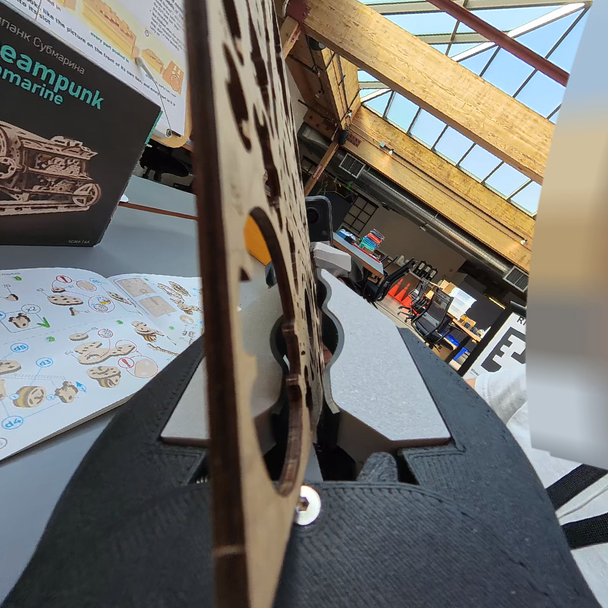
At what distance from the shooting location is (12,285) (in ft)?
0.731

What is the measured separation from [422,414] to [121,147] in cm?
34.9

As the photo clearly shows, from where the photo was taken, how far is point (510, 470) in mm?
58

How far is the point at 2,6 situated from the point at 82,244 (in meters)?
0.200

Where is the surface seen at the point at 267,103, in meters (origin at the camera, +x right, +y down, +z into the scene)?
(-0.008, -0.048, 0.070)

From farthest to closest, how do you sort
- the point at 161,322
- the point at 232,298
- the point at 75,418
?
1. the point at 161,322
2. the point at 75,418
3. the point at 232,298

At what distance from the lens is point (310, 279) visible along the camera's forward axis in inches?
4.57

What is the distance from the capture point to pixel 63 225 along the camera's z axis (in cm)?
29.6

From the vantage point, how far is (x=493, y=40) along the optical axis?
12.118 feet

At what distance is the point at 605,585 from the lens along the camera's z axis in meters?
0.169

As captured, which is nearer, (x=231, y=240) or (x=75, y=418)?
(x=231, y=240)

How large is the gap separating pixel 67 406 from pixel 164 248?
1.045 feet

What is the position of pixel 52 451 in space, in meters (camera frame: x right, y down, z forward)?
(-0.132, 0.078, 0.161)

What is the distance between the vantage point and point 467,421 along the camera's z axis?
0.067 m

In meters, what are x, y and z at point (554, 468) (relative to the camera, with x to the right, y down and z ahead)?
(0.214, 0.140, 0.249)

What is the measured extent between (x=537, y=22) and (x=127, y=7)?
634.3 centimetres

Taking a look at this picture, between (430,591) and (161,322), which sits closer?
(430,591)

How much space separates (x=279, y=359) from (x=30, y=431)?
0.160 metres

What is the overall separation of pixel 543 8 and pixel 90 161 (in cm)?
672.0

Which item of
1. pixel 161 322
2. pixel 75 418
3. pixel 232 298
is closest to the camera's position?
pixel 232 298

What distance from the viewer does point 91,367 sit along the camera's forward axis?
20.6 centimetres

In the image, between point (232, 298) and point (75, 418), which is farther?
point (75, 418)

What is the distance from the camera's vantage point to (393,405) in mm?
71
